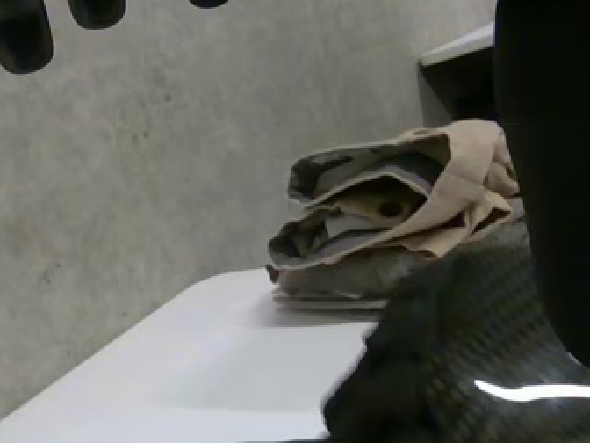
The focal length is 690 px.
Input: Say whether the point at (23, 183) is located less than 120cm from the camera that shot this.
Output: yep
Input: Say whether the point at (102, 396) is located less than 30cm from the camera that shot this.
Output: nope
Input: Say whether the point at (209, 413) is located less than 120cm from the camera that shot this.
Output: yep
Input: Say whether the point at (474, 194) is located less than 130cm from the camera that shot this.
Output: yep
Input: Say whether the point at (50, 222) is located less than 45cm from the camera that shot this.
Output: nope
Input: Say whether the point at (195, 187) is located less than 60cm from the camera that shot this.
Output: nope
